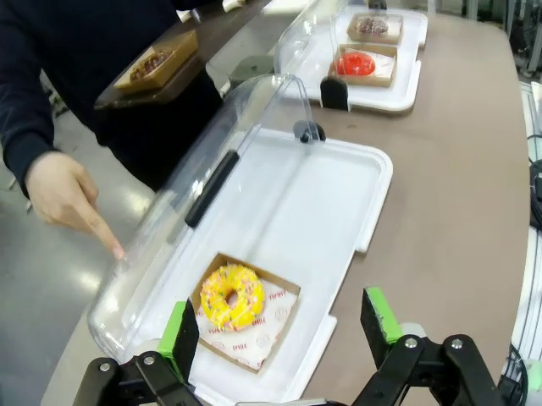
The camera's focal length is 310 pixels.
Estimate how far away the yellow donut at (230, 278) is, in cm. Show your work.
Real span ≈ 8.9 cm
Edge pixels: (210, 319), (255, 274)
Apparent span = √((255 − 210)² + (319 − 274)²) = 64 px
Depth = focal length × real span / apparent span = 310 × 8.9 / 64 = 43.1 cm
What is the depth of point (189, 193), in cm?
31.5
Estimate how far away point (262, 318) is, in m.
0.407
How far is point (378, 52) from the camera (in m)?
0.633
